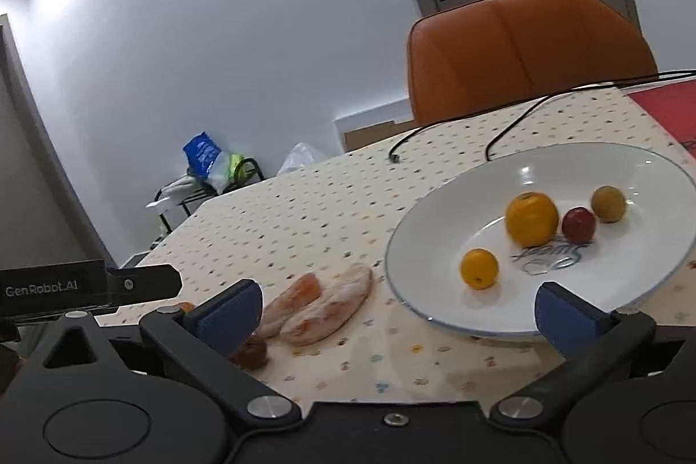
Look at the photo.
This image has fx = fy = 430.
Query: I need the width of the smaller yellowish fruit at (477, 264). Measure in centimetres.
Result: Approximately 2.4 centimetres
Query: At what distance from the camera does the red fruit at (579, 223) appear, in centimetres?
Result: Approximately 26.2 centimetres
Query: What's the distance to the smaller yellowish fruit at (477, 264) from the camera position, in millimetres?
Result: Approximately 255 millimetres
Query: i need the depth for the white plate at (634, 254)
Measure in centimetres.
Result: Approximately 23.7 centimetres
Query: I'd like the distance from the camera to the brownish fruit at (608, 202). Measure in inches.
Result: Approximately 10.5 inches
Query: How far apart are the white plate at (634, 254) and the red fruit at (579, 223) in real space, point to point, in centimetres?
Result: Approximately 4.3 centimetres
